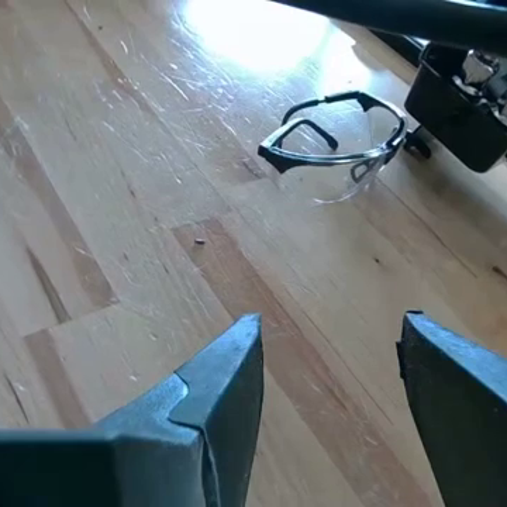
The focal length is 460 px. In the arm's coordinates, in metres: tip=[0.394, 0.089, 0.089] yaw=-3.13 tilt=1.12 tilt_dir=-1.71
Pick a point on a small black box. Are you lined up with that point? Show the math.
Small black box: pixel (475, 104)
Going straight down, the gripper lands at: (242, 469)
Offset right in the image ≈ 0.127 m
Offset up in the image ≈ 0.222 m
Image right, in the arm's axes = (cos(yaw), sin(yaw)) = (cos(-3.13), sin(-3.13)) = (-1.000, -0.012)
Image up, in the arm's axes = (-sin(yaw), cos(yaw)) = (0.012, -1.000)
Move = offset right * image right + offset up * image up = 0.127 * (-1.000, -0.012) + 0.222 * (0.012, -1.000) = (-0.124, -0.224) m
Goal = tip + move = (0.394, 0.089) + (-0.124, -0.224) = (0.270, -0.135) m
Length of the move = sqrt((-0.124)^2 + (-0.224)^2) = 0.256 m
Lined up (within 0.02 m)? 0.256 >= 0.02, so no
